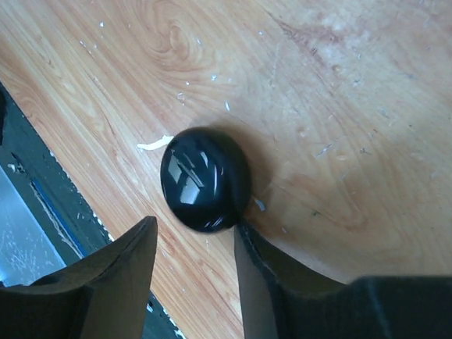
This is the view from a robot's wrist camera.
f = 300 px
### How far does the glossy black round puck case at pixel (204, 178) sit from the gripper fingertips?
About 3 centimeters.

